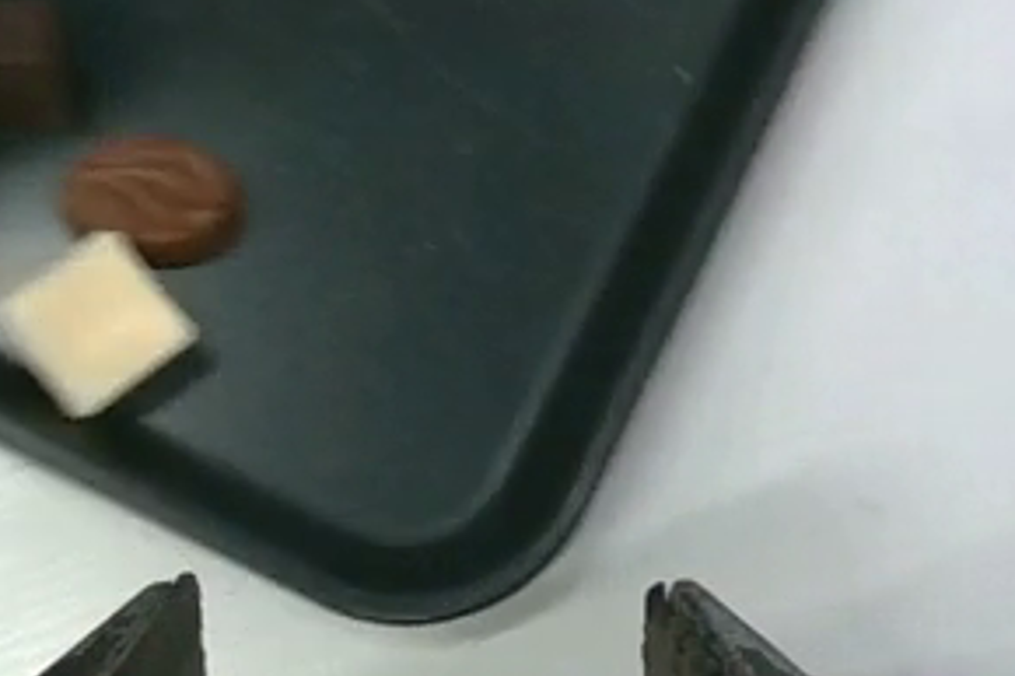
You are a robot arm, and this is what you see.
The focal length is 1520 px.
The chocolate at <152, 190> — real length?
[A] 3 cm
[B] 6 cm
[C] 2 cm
A
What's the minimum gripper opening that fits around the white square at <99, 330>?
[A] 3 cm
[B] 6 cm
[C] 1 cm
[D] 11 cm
A
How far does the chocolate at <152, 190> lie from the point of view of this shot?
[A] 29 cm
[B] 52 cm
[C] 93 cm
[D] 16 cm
A
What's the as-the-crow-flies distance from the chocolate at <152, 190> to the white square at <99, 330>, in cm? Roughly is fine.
3 cm
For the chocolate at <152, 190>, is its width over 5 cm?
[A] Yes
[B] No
B
